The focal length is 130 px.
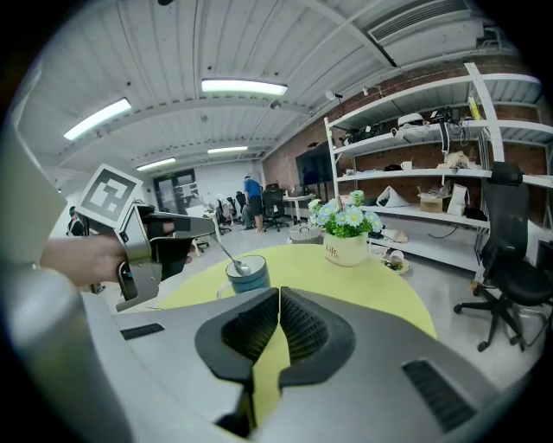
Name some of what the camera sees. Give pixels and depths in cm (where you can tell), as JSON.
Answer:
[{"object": "cup", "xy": [252, 283], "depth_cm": 22.0}, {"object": "spoon", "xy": [231, 257]}]

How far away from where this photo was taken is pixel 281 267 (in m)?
0.407

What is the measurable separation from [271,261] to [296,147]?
13.957ft

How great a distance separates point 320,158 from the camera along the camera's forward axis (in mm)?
2514

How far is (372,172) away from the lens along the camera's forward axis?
1463 mm

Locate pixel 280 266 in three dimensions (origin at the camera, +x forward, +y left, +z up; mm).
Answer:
(411, -6, -144)

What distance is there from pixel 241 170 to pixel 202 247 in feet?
13.432

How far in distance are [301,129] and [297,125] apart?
12.62 inches

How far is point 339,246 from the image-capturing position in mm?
328

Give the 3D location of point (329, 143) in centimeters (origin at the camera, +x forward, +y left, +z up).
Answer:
(188.5, -84.7, 131.6)

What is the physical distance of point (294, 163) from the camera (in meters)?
4.128

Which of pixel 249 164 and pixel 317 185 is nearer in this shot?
pixel 317 185

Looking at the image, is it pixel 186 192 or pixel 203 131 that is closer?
pixel 203 131

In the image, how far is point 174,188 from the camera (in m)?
4.748

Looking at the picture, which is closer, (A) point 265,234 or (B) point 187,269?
(B) point 187,269

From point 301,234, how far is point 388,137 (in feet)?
5.367

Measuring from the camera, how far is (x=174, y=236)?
0.157 metres

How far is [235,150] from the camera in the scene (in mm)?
4800
